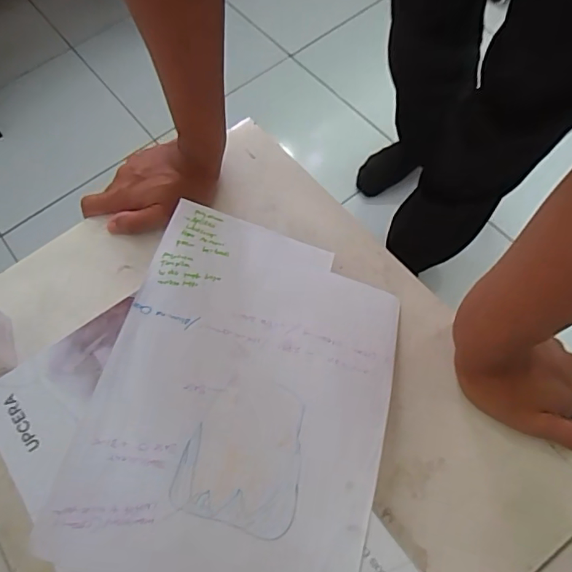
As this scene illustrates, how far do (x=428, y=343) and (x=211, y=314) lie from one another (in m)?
0.181

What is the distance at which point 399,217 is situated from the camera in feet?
3.060

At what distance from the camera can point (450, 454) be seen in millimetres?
381

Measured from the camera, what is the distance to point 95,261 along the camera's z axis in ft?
1.443

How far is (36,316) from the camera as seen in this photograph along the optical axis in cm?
41.1

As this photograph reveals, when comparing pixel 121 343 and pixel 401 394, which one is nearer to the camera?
pixel 121 343

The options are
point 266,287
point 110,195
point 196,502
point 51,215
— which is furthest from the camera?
point 51,215

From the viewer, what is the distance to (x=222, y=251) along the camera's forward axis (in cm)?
41.0

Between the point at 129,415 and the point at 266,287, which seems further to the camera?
the point at 266,287

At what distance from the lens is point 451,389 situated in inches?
15.87

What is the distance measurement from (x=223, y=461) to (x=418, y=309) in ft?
0.676

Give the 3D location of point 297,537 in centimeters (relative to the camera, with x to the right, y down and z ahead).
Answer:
(0.6, 16.3, 31.1)

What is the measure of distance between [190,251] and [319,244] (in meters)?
0.121

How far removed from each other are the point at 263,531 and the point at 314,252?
22.6 centimetres

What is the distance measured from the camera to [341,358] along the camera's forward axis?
37.7 centimetres

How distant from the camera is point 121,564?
0.300 meters

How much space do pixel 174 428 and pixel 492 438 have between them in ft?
0.789

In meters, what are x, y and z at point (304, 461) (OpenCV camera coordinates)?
(0.011, 0.120, 0.333)

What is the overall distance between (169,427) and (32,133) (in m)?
1.049

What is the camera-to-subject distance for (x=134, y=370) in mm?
358

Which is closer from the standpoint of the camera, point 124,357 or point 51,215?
point 124,357

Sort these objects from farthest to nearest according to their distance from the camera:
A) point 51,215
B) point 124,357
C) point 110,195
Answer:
point 51,215
point 110,195
point 124,357

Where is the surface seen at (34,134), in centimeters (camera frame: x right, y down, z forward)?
(-60.7, -36.5, 112.4)
